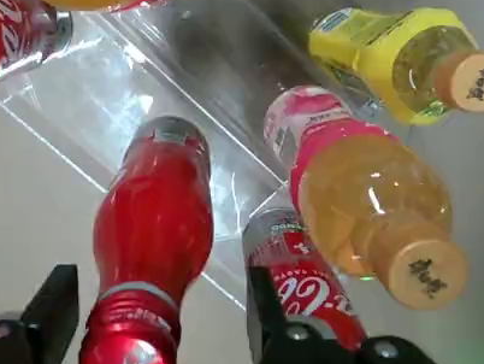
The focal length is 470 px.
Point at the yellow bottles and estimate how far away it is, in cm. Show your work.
Position in the image: (378, 54)
Edge pixels: (409, 11), (409, 124)
Size in pixels = 124 − 11 = 113 px
Real size ≈ 6.6 cm
Distance from the camera = focal length × real size / size in pixels = 470 × 6.6 / 113 = 27.5 cm
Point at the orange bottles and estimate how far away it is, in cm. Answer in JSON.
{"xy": [348, 200], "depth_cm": 20.2}
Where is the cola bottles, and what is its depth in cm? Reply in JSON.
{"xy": [154, 241], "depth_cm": 16.9}
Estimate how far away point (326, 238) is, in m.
0.208
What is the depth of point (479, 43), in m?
0.430
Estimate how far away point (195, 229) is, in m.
0.186
